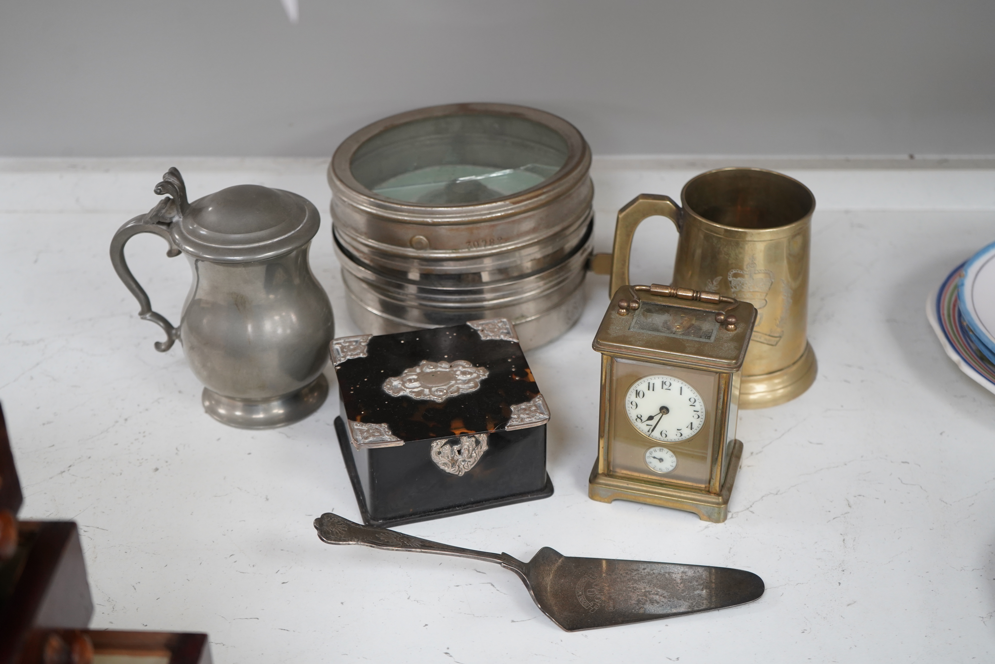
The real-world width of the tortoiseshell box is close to 12 cm.
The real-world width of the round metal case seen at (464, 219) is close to 17 cm.
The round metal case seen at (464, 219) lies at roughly 85 cm from the camera.
